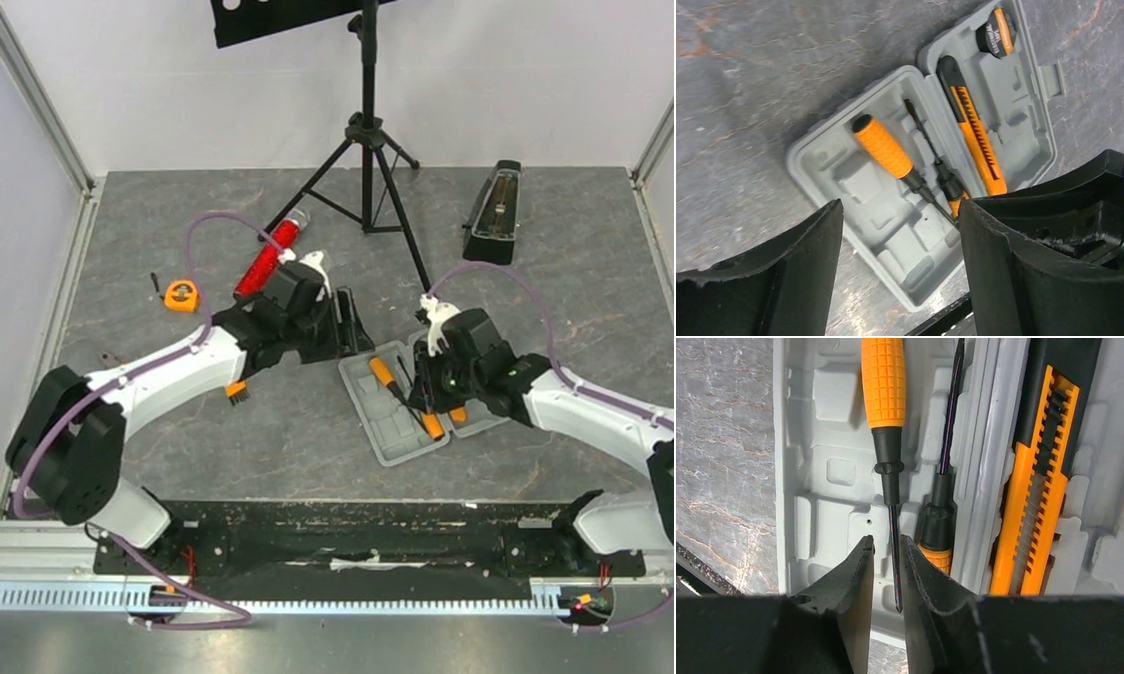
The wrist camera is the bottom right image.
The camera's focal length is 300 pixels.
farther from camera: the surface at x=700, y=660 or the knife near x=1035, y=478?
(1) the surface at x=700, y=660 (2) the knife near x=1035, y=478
(2)
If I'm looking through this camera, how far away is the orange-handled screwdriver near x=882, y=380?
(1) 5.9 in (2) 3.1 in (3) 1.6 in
(1)
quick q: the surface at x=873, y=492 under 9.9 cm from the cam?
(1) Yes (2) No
(2)
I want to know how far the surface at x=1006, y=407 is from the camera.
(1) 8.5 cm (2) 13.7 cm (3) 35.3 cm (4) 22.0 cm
(2)
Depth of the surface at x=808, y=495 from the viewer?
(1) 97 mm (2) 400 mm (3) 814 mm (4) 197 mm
(4)
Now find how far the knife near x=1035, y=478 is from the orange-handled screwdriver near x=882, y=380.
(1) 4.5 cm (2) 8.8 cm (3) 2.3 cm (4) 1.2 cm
(2)
